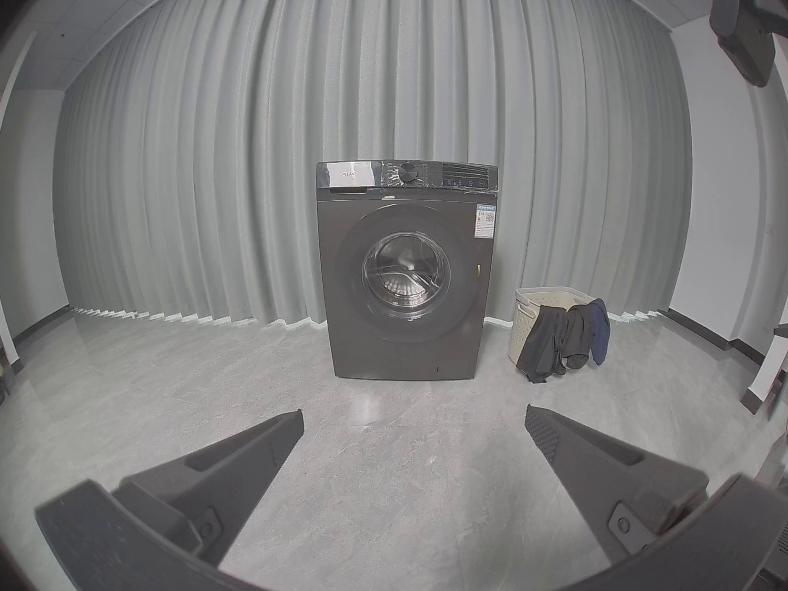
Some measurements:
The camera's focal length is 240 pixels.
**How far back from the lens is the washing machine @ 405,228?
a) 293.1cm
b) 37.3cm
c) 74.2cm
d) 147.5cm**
c

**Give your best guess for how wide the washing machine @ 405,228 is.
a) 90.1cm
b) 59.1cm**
b

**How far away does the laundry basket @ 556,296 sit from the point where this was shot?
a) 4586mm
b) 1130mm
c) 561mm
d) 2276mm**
b

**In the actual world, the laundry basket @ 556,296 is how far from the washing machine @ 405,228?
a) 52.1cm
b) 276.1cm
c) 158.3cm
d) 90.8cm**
d

